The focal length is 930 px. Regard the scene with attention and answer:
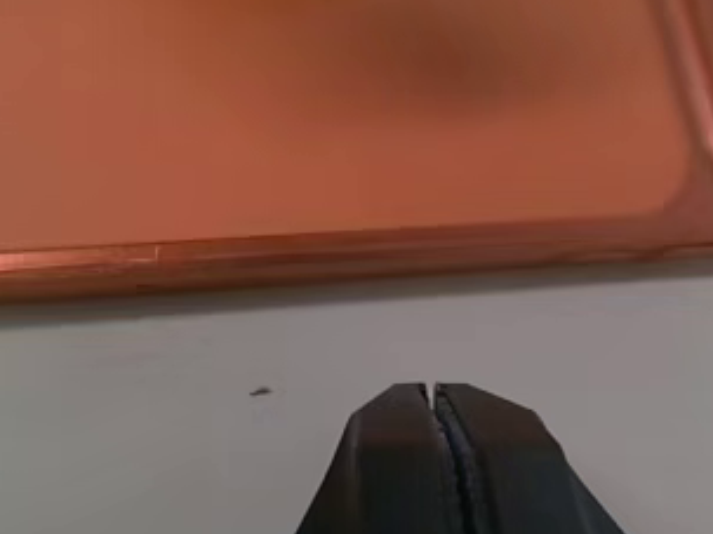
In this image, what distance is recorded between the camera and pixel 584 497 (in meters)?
0.071

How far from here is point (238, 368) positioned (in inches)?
4.56

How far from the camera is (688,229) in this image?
137 mm

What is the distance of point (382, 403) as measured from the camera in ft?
0.282

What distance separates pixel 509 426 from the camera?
79 millimetres

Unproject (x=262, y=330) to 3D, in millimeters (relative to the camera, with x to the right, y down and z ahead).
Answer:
(-12, 8, 119)

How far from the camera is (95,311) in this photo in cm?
11.6

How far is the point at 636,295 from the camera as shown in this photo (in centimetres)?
13.5

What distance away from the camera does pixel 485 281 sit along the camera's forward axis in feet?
0.423

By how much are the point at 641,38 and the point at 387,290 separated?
6.0cm

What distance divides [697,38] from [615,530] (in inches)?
3.99

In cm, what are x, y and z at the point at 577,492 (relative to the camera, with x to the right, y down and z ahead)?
(1.7, 1.8, 7.1)

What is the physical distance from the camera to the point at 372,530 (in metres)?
0.067

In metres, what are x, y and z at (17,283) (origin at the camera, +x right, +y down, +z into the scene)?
(-0.041, 0.002, 0.113)
